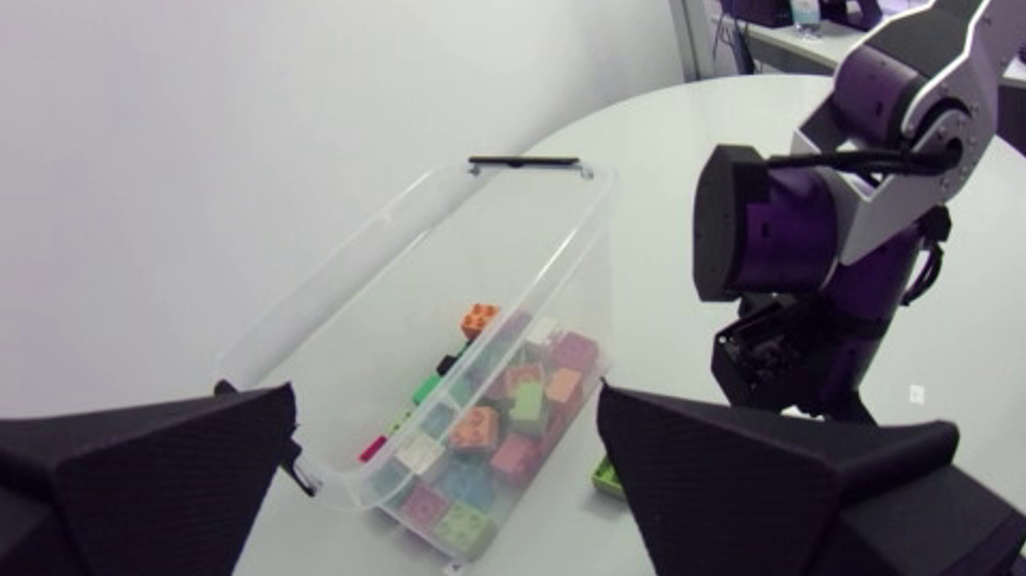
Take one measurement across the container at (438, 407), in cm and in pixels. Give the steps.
Physical size ≈ 22.9 cm
Opposite edges: (365, 227), (558, 439)
Size in the image = √((558 - 365)² + (439 - 227)²) = 287 px
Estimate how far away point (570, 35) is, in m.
0.900
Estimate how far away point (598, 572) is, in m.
0.271
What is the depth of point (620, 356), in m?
0.416
